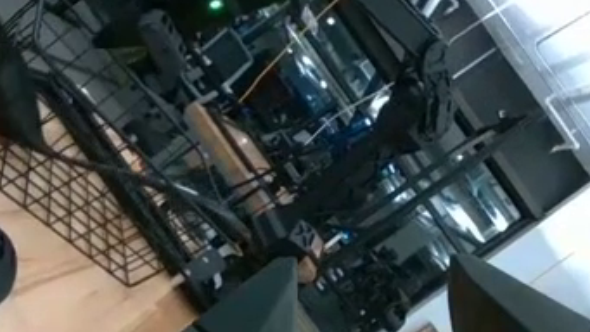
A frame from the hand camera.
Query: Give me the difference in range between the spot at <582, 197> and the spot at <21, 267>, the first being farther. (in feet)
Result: Just about 14.3 ft.
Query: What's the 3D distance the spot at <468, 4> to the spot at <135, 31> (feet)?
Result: Roughly 17.1 ft in a straight line.
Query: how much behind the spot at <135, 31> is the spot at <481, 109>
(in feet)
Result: Something like 14.8 ft.
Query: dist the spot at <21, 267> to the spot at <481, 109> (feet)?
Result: Roughly 16.5 ft in a straight line.
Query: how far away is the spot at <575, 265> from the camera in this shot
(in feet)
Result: Roughly 15.4 ft.
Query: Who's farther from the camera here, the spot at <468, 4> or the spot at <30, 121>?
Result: The spot at <468, 4> lies farther out.
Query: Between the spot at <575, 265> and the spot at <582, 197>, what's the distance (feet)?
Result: roughly 2.0 ft
